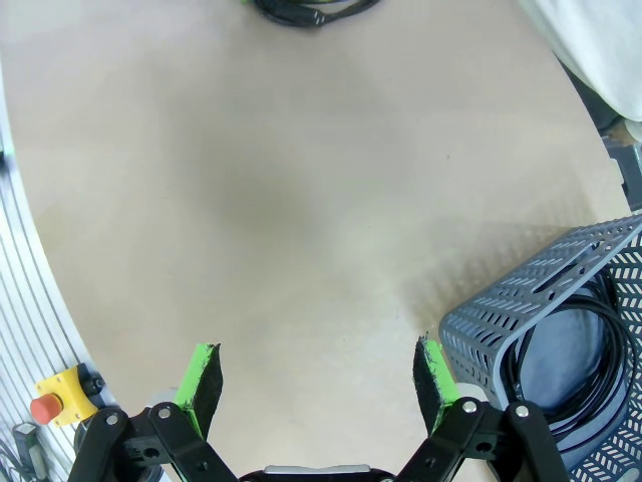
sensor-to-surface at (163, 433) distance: 80 mm
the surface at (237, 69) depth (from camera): 304 mm
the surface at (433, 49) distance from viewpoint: 311 mm
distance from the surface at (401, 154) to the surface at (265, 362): 218 mm
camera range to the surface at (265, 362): 304 mm
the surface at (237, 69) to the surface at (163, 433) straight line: 312 mm
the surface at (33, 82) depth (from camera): 295 mm
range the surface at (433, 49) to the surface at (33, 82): 449 mm
